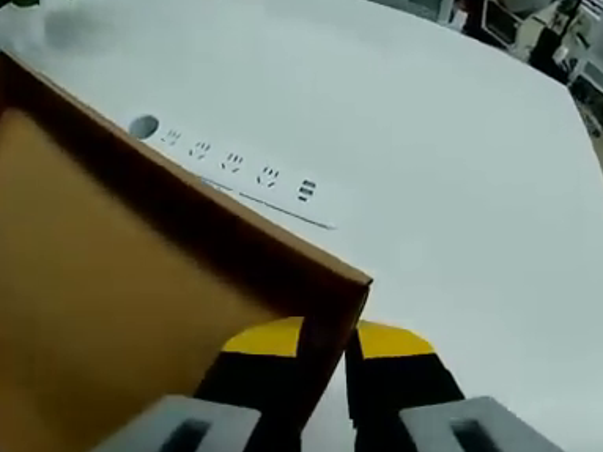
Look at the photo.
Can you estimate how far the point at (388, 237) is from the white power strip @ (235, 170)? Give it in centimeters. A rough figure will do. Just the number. 17
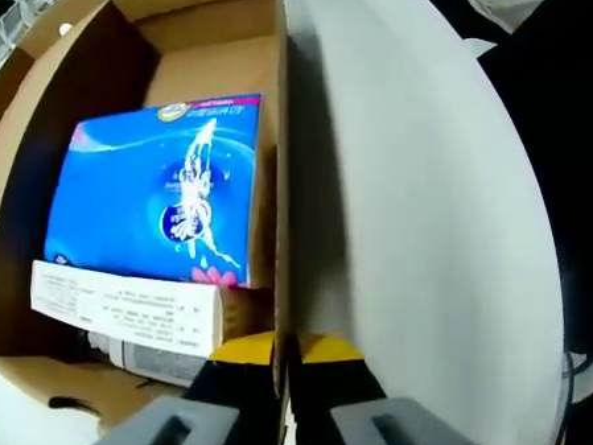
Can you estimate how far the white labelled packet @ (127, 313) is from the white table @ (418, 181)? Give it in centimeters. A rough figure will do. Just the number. 18
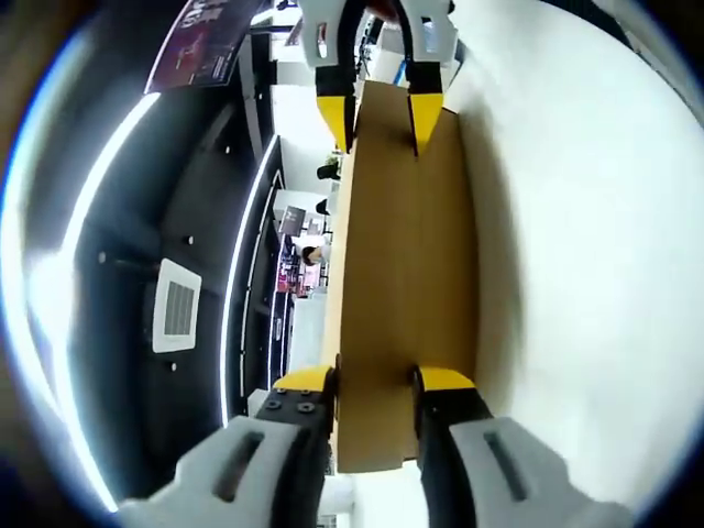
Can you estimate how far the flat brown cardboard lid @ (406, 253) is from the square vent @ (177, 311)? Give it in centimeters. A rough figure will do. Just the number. 292
